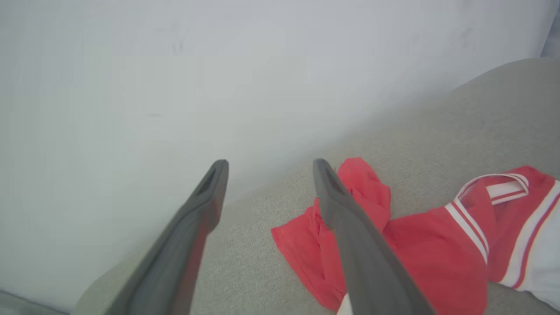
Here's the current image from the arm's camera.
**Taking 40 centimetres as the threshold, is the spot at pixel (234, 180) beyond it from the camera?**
Yes

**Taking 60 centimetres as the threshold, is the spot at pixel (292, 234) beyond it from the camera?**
No

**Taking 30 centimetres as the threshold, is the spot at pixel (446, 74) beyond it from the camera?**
Yes

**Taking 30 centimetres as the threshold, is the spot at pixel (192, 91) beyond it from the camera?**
Yes

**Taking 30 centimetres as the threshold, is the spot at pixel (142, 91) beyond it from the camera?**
Yes

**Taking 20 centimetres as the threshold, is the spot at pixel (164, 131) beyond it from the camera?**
Yes

